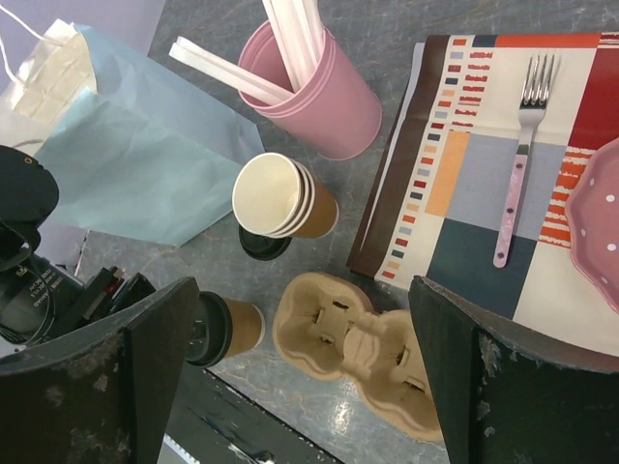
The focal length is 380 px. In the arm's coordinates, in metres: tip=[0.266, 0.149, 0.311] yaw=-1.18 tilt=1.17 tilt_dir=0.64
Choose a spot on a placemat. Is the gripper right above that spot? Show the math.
Placemat: at (430, 221)
Going straight down, the gripper lands at: (447, 308)
Offset right in the image ≈ -0.008 m
Offset up in the image ≈ 0.095 m
Image right, in the arm's axes = (cos(yaw), sin(yaw)) = (cos(-1.18), sin(-1.18)) = (0.381, -0.925)
Image up, in the arm's axes = (-sin(yaw), cos(yaw)) = (0.925, 0.381)
Move = offset right × image right + offset up × image up = -0.008 × (0.381, -0.925) + 0.095 × (0.925, 0.381) = (0.085, 0.044) m
Target = tip + move = (0.266, 0.149) + (0.085, 0.044) = (0.351, 0.193) m
Distance to move = √(0.085² + 0.044²) = 0.096 m
Lined up (within 0.02 m)? 0.096 ≥ 0.02, so no
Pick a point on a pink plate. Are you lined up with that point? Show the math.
Pink plate: at (592, 208)
Going straight down, the gripper lands at: (447, 308)
Offset right in the image ≈ 0.138 m
Offset up in the image ≈ 0.085 m
Image right, in the arm's axes = (cos(yaw), sin(yaw)) = (cos(-1.18), sin(-1.18)) = (0.381, -0.925)
Image up, in the arm's axes = (-sin(yaw), cos(yaw)) = (0.925, 0.381)
Move = offset right × image right + offset up × image up = 0.138 × (0.381, -0.925) + 0.085 × (0.925, 0.381) = (0.131, -0.095) m
Target = tip + move = (0.266, 0.149) + (0.131, -0.095) = (0.397, 0.054) m
Distance to move = √(0.131² + (-0.095)²) = 0.162 m
Lined up (within 0.02 m)? 0.162 ≥ 0.02, so no
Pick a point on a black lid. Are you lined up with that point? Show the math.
Black lid: at (263, 248)
Going straight down, the gripper lands at: (447, 308)
Offset right in the image ≈ -0.230 m
Offset up in the image ≈ 0.087 m
Image right, in the arm's axes = (cos(yaw), sin(yaw)) = (cos(-1.18), sin(-1.18)) = (0.381, -0.925)
Image up, in the arm's axes = (-sin(yaw), cos(yaw)) = (0.925, 0.381)
Move = offset right × image right + offset up × image up = -0.230 × (0.381, -0.925) + 0.087 × (0.925, 0.381) = (-0.007, 0.246) m
Target = tip + move = (0.266, 0.149) + (-0.007, 0.246) = (0.259, 0.395) m
Distance to move = √((-0.007)² + 0.246²) = 0.246 m
Lined up (within 0.02 m)? 0.246 ≥ 0.02, so no
